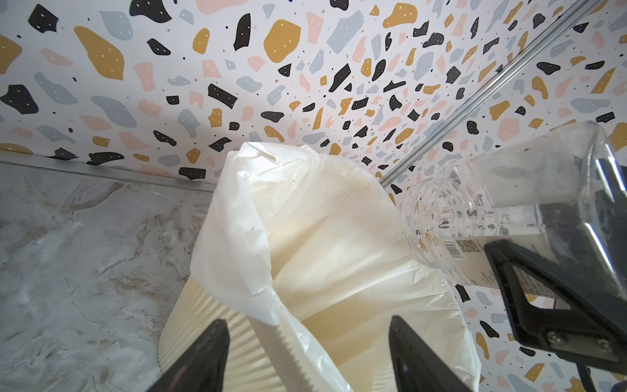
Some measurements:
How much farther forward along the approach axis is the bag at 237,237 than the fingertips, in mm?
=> 37 millimetres
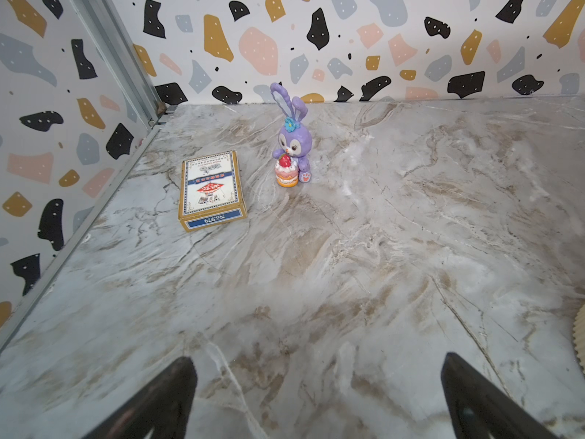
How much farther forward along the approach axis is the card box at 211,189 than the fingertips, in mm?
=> 176 millimetres
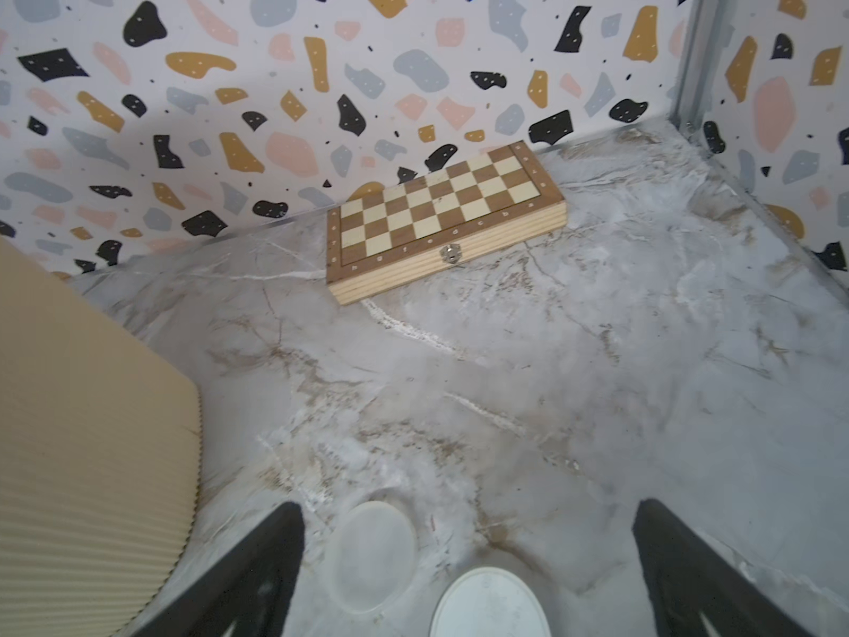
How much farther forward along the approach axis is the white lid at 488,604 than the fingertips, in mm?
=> 43 millimetres
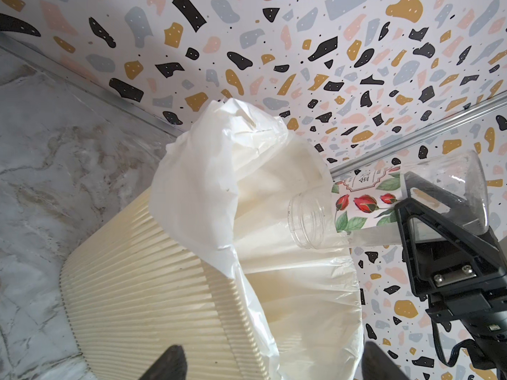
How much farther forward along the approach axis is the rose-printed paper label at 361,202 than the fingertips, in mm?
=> 113 millimetres
